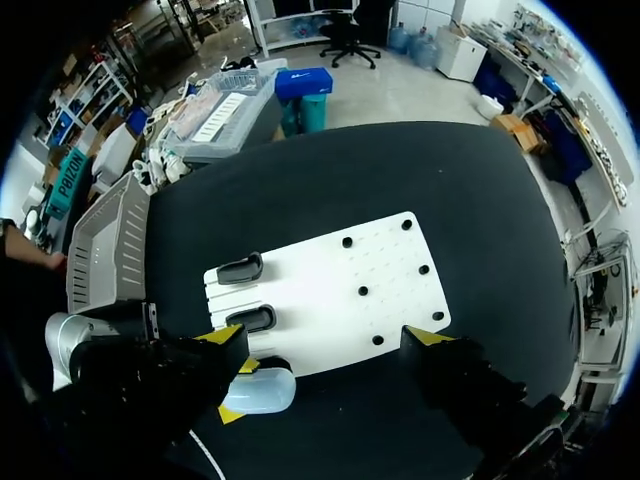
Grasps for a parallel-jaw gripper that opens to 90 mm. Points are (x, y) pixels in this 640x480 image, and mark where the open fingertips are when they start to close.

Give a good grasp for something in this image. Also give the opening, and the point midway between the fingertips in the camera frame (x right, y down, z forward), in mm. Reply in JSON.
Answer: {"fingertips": [[242, 255], [250, 291]], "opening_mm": 48, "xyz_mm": [-96, 27, 247]}

